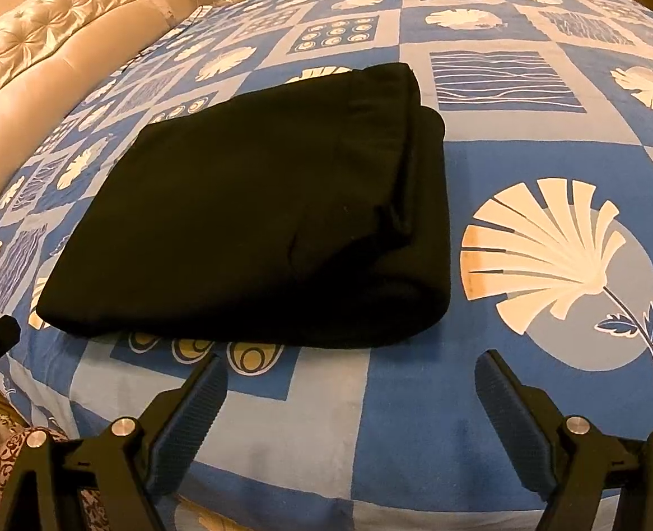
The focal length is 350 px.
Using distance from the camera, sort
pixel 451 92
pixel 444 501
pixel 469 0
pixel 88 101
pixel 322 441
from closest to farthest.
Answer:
pixel 444 501
pixel 322 441
pixel 451 92
pixel 469 0
pixel 88 101

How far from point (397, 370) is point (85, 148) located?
0.744m

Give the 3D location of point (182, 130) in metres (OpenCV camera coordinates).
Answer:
(-0.135, -0.122, 0.280)

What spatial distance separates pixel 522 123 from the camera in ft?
0.805

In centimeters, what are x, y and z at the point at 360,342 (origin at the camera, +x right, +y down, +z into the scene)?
(1.7, 3.9, 17.3)

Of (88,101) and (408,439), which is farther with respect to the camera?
(88,101)

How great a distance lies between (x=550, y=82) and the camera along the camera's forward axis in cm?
27.5

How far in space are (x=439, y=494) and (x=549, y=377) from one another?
77 mm

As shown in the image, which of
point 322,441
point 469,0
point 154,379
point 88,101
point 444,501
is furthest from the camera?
point 88,101

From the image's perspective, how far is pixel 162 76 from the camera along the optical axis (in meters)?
0.692

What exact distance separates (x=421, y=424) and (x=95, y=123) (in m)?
0.921

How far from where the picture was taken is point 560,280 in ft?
0.534

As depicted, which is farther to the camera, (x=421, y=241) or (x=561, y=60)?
(x=561, y=60)

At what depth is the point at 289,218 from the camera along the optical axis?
6.49 inches

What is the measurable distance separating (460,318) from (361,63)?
14.53 inches

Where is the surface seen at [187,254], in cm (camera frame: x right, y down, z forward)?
(-7.8, -0.6, 18.2)

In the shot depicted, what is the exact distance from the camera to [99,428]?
7.33 inches

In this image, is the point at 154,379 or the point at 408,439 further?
the point at 154,379

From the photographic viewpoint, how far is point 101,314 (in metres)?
0.183

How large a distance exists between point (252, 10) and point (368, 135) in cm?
119.0

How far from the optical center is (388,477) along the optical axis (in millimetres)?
133

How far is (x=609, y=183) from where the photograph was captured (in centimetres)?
18.6

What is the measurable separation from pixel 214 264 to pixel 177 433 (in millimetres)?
105
